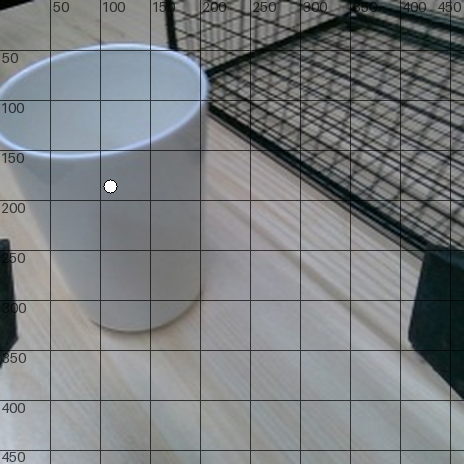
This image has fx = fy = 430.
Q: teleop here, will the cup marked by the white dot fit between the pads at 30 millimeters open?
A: no
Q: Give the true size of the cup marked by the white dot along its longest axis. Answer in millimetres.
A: 115 millimeters end to end.
